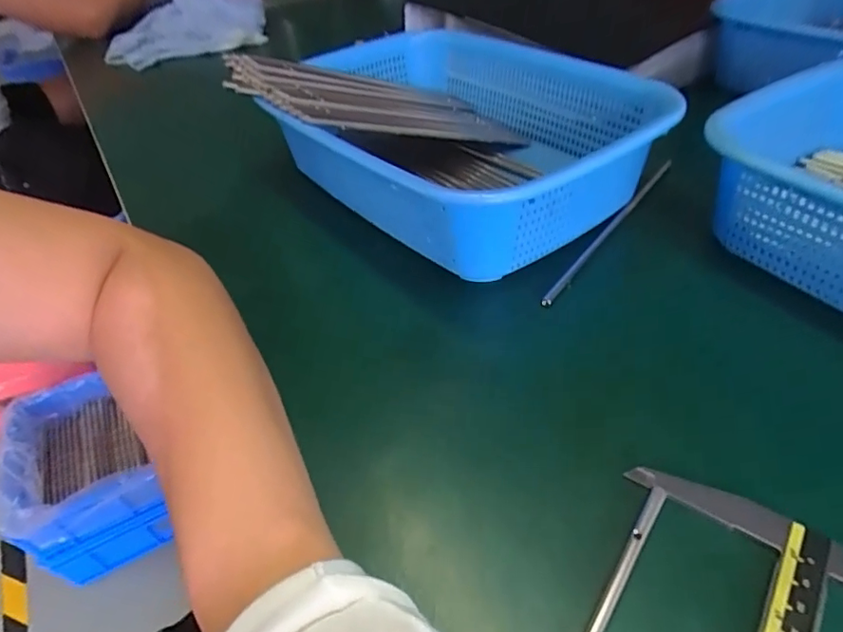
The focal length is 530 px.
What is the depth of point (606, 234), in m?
0.364
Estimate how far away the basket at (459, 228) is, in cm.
39.0
